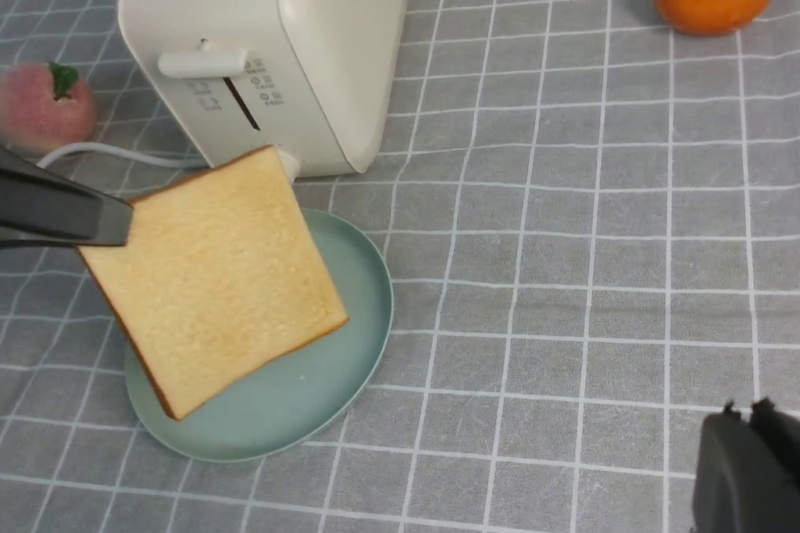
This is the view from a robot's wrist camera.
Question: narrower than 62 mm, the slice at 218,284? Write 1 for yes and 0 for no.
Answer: 0

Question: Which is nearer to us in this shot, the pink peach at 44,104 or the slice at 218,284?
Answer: Looks like the slice.

